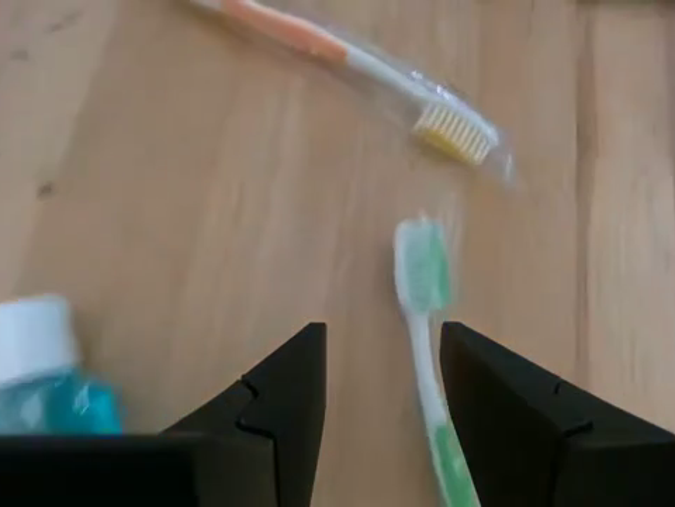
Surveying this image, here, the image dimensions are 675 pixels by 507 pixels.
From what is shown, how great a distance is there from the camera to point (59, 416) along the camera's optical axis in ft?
0.372

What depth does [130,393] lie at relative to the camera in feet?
0.434

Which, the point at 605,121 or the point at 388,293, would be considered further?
the point at 605,121

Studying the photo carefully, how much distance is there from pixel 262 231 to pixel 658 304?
157mm

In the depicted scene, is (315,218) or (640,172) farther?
(640,172)

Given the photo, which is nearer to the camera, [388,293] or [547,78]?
[388,293]

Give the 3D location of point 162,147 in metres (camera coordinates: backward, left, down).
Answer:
(-0.154, 0.059, -0.036)

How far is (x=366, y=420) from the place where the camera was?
0.472ft

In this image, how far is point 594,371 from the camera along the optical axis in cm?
16.5

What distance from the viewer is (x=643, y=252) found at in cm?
18.4

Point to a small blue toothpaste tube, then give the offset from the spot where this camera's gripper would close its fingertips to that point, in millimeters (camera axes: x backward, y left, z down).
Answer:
(34, 373), offset (-4, 87, 10)

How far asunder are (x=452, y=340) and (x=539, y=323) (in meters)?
0.085

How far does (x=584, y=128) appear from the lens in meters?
0.195

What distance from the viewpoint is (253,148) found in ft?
0.527

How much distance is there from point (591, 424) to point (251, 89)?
150mm

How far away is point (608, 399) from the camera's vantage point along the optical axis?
0.536 feet

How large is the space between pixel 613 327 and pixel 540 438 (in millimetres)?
134

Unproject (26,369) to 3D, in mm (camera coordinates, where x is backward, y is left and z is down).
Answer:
(-113, 78, 29)

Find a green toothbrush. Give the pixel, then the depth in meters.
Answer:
(428,351), 0.154 meters

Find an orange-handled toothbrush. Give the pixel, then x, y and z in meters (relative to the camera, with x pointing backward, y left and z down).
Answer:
(350, 64), at (-0.178, -0.005, -0.074)
